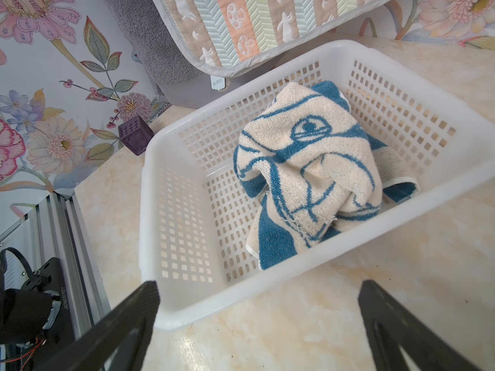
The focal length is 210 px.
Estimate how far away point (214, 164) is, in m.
0.377
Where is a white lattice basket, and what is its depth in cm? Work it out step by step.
Position in the image: (148, 231)
Edges: (139, 248), (446, 92)
Apparent size = √((446 - 139)² + (248 - 92)²) = 344 px
Physical size ≈ 35.3 cm
Depth = focal length × physical size / apparent size = 210 × 35.3 / 344 = 21.5 cm
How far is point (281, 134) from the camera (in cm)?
22.7
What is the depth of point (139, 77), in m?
0.562
